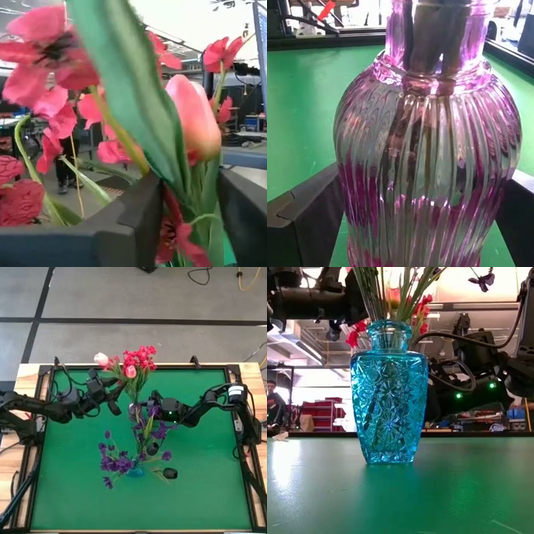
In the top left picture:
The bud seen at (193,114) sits 2.9 centimetres from the gripper's fingertips.
